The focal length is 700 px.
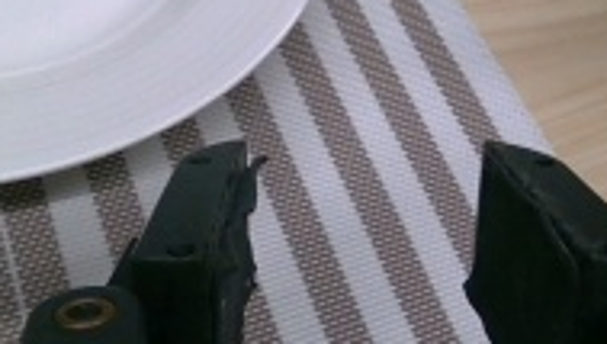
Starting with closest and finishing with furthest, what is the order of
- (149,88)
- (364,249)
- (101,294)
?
(101,294) → (149,88) → (364,249)

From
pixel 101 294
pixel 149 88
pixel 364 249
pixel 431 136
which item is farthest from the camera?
pixel 431 136

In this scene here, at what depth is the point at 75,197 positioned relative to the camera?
0.610 feet

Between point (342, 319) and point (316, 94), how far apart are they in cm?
7.1

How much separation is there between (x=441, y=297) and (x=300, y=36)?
0.309 feet

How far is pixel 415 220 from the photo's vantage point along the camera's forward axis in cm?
20.1

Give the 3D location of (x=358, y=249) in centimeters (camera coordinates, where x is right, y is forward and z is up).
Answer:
(1.5, 19.4, -2.1)

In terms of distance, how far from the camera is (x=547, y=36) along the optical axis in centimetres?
24.7

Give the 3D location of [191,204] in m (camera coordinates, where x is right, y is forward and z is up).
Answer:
(-0.014, 0.089, -0.004)

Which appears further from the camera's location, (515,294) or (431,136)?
(431,136)

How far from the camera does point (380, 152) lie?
0.21m

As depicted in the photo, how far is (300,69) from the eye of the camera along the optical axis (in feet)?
0.72

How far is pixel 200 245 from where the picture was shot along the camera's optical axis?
79 millimetres

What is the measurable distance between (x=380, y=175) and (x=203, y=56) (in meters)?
0.06

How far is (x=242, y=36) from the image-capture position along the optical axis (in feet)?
0.59

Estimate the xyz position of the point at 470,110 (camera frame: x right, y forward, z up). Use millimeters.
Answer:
(54, 225, 20)

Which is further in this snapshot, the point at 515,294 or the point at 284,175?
the point at 284,175

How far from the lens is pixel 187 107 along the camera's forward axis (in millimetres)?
165

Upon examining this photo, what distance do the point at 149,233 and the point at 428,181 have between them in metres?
0.14

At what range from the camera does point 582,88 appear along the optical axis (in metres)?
0.24

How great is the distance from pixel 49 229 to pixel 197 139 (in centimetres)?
4.7

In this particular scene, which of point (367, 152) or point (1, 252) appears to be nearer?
point (1, 252)

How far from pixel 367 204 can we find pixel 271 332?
0.156ft
